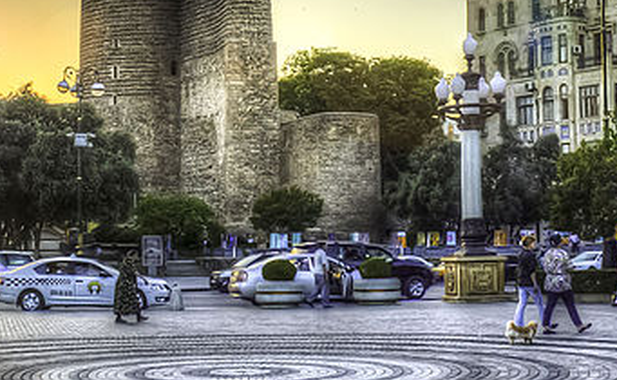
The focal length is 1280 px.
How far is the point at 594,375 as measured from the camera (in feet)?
51.8

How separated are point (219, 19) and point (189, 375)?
194 ft

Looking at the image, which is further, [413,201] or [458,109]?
[413,201]

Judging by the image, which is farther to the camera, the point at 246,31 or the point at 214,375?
the point at 246,31

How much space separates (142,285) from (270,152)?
44.2 m

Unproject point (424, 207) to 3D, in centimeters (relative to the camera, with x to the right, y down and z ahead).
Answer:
(650, 95, 7271)

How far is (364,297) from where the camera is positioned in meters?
32.4

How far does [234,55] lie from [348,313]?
4609 centimetres

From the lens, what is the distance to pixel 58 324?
25655 millimetres

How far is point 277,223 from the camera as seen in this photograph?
234 ft

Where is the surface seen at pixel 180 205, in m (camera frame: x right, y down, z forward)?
(-6.28, 0.75, 62.40)

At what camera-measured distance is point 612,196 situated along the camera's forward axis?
54634mm

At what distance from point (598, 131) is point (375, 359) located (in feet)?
211

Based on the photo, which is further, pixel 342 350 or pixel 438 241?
pixel 438 241

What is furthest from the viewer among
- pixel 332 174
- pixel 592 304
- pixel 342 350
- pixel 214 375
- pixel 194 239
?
pixel 332 174

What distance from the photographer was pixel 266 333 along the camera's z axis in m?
22.8

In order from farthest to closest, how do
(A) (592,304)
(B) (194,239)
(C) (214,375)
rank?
1. (B) (194,239)
2. (A) (592,304)
3. (C) (214,375)

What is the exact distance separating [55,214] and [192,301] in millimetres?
23566

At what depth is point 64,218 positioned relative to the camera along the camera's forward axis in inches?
2266

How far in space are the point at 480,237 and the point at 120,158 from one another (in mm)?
30837

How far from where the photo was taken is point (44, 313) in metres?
29.9

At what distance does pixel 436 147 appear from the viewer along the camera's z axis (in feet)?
242

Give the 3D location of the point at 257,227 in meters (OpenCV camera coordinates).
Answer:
(-2.87, 2.08, 72.26)
